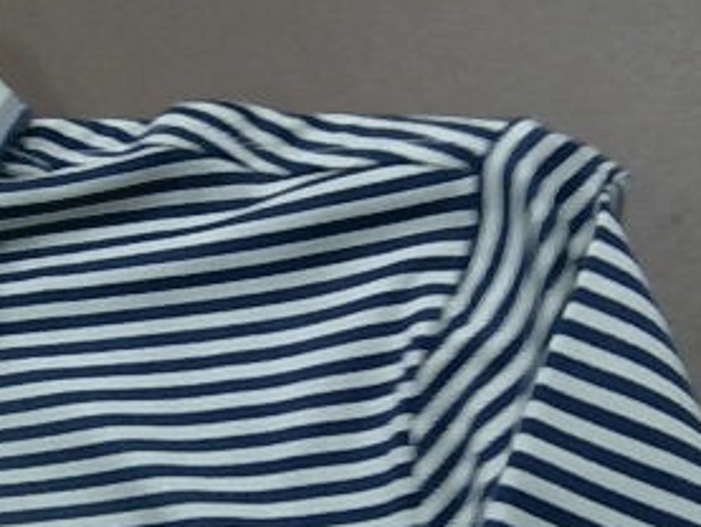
Can you tell how far the spot at x=588, y=221 is from the camera? Roughly is fine.
Answer: I'd estimate 9 in.
Along the viewing direction, how far away is the spot at x=365, y=239? Roughly is fine.
Answer: The spot at x=365, y=239 sits about 10 in away.
Tell me how far into the scene the spot at x=403, y=158 sits, measured from the camera. Roughly is fine.
Answer: Roughly 10 in.
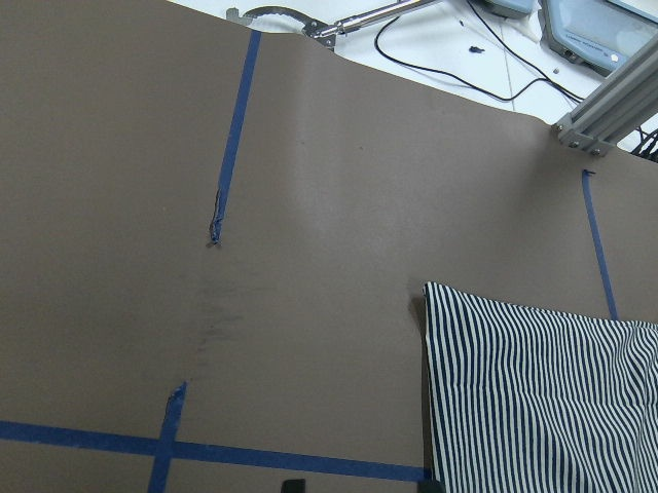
Can you tell how far the spot at x=195, y=395 is from the camera? Roughly is fine.
Answer: I'd estimate 13 in.
Along the viewing direction, how far away is the spot at x=359, y=256? Roughly is fine.
Answer: The spot at x=359, y=256 sits about 16 in away.
Tell me how far into the scene the spot at x=335, y=425 sits, measured from the camera. Roughly is fine.
Answer: Roughly 13 in.
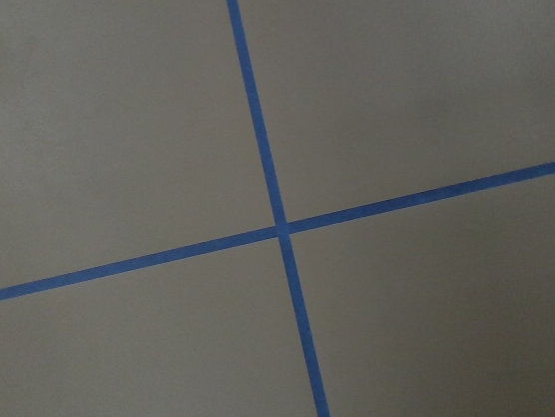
Can you tell how far the spot at x=21, y=223 is from the camera? Roughly is fine.
Answer: I'd estimate 17 in.
Along the viewing direction, how far away is the spot at x=169, y=69? Roughly is fine.
Answer: The spot at x=169, y=69 sits about 17 in away.
Tell me how far into the scene the spot at x=9, y=114 sits, measured from the camera. Roughly is fine.
Answer: Roughly 17 in.
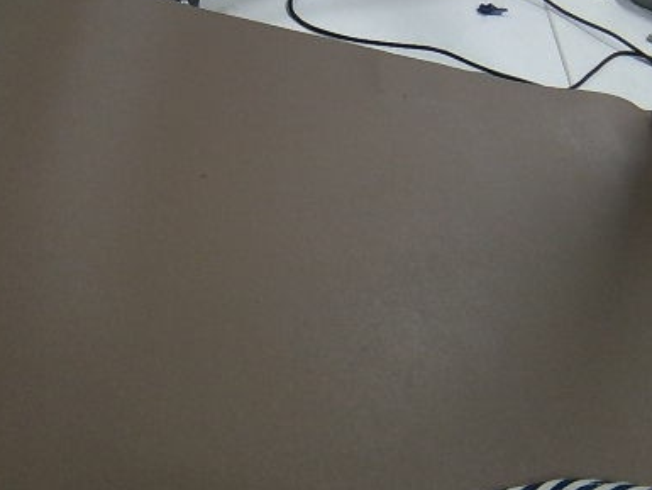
Can you tell how far the spot at x=149, y=253 is from the camera? Roughly is fine.
Answer: I'd estimate 12 in.
Along the viewing direction, how far away is the spot at x=381, y=41? Roughly is fine.
Answer: The spot at x=381, y=41 sits about 24 in away.
Tell me how far into the scene the spot at x=212, y=358 sits, measured from the camera. Roughly is fine.
Answer: Roughly 11 in.
